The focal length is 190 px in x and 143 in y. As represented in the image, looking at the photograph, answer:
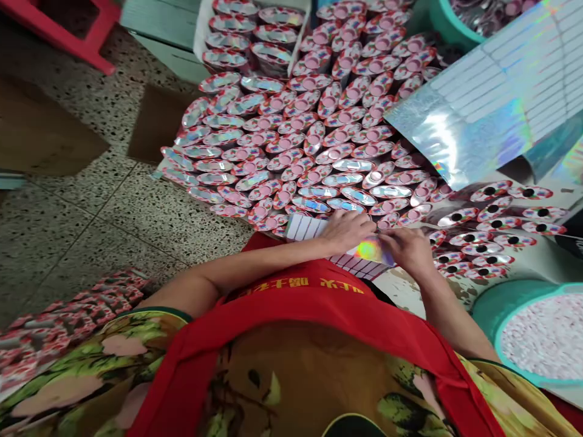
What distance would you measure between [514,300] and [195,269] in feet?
2.116

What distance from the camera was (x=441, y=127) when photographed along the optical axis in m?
0.325

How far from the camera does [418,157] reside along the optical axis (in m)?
0.375

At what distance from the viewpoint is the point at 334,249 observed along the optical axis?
1.066 feet

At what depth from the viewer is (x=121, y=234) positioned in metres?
1.310

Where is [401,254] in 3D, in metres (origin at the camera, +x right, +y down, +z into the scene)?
(0.201, 0.087, 0.333)

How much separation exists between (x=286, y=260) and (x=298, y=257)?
0.069 ft

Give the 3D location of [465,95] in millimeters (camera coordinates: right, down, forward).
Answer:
(293, -273, 302)

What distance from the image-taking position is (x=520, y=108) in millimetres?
295

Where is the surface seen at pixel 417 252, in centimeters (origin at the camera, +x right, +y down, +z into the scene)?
(22.1, 7.8, 32.0)

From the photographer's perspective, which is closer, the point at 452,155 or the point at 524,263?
the point at 452,155

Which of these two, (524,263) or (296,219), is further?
(524,263)

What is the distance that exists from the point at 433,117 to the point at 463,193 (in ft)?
0.737

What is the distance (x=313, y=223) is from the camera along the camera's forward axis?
0.401 m

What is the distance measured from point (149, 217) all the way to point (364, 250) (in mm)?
1344

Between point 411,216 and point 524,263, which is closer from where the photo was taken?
point 411,216

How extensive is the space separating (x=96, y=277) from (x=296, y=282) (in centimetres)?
184.0

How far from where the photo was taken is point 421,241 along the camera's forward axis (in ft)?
1.086

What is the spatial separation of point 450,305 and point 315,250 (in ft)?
0.777

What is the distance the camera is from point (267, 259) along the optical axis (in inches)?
11.99

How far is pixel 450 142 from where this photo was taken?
1.084ft
